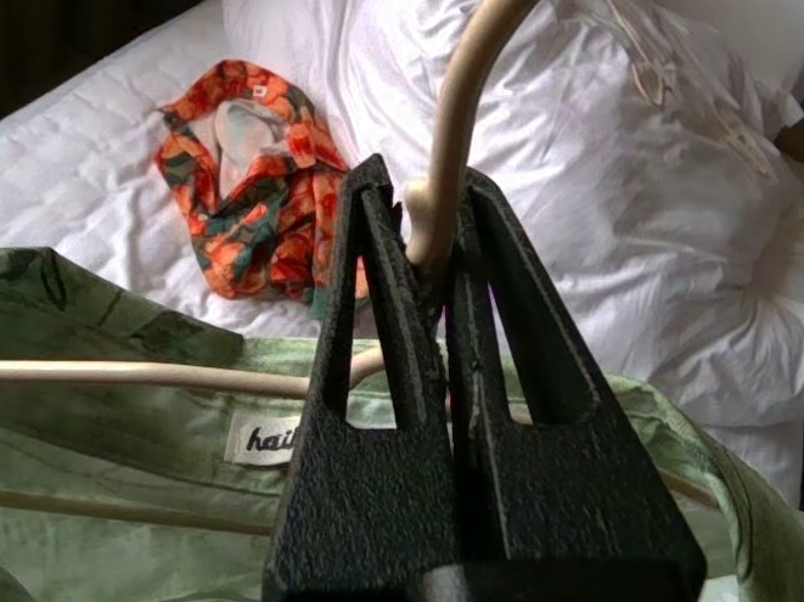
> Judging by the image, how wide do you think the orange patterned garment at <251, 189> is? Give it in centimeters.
Roughly 22.5 cm.
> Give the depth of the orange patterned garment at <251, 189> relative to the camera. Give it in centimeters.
Roughly 98.0 cm.
